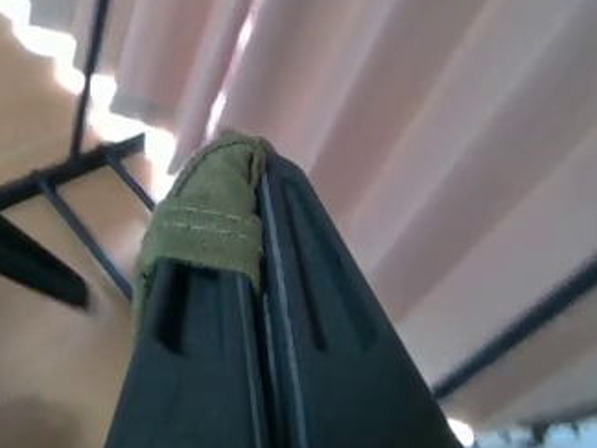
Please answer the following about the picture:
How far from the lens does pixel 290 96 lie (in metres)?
0.896

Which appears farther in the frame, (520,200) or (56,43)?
(56,43)

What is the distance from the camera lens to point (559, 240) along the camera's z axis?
797mm

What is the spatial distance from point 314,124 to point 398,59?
6.76 inches

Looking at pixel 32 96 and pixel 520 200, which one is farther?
pixel 32 96

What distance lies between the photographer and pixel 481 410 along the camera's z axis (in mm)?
1017

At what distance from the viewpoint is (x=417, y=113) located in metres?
0.808

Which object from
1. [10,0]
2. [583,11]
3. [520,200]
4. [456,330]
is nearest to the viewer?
[583,11]

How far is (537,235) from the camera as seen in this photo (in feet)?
2.656

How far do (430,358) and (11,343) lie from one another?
66.3cm

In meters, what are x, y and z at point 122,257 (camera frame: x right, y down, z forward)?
(-0.300, 0.058, 0.990)

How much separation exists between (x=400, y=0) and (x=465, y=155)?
0.212 m

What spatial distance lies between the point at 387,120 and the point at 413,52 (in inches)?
4.27

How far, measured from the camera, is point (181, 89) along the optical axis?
1023 mm

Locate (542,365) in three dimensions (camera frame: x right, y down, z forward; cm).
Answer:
(33.6, 19.8, 91.4)

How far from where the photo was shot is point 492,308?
90.5 centimetres

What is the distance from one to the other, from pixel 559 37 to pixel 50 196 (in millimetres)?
797

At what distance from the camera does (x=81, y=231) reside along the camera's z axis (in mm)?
993

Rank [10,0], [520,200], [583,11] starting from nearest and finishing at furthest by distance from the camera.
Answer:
[583,11] → [520,200] → [10,0]

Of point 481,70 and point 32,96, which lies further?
point 32,96

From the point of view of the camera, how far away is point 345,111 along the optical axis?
2.735ft

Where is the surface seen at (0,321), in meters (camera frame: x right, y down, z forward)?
(-0.450, 0.151, 0.854)

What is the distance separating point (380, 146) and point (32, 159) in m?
0.629
